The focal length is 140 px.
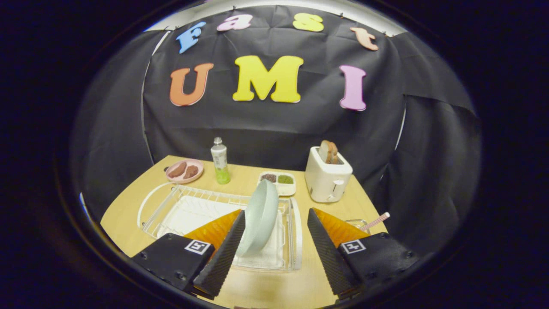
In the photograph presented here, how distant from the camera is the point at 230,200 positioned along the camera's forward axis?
0.44 meters

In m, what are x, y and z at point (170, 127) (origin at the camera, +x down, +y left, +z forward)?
(-0.215, 0.671, 0.644)

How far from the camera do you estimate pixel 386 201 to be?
0.67 m

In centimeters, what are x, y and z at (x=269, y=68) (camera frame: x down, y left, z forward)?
(-52.3, 4.4, 55.8)

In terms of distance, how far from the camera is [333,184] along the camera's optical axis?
443mm

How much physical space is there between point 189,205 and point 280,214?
0.31 metres

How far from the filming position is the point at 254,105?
649 millimetres

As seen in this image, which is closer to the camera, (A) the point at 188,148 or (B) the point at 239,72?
(B) the point at 239,72

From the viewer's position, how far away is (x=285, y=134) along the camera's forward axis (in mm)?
717

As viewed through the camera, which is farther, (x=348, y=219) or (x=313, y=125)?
(x=313, y=125)

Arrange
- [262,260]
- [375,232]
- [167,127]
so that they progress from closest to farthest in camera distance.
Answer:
[262,260]
[375,232]
[167,127]

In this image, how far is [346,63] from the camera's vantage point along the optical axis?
1.698 ft

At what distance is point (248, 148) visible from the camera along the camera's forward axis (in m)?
0.75

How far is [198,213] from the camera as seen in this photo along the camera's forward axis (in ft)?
1.16

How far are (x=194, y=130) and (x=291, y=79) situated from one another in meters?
0.62

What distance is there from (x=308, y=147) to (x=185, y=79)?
86.6cm

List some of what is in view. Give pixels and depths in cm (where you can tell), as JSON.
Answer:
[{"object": "clear basket", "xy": [358, 224]}, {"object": "white toaster", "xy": [327, 176], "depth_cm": 43.3}, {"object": "white two-part tray", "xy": [278, 182]}, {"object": "pale grey-green plate", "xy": [260, 214]}, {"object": "white wire dish rack", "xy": [180, 206]}, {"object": "pink patterned handle", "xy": [376, 221], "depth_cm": 20.8}]

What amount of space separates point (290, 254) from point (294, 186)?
33.8 cm
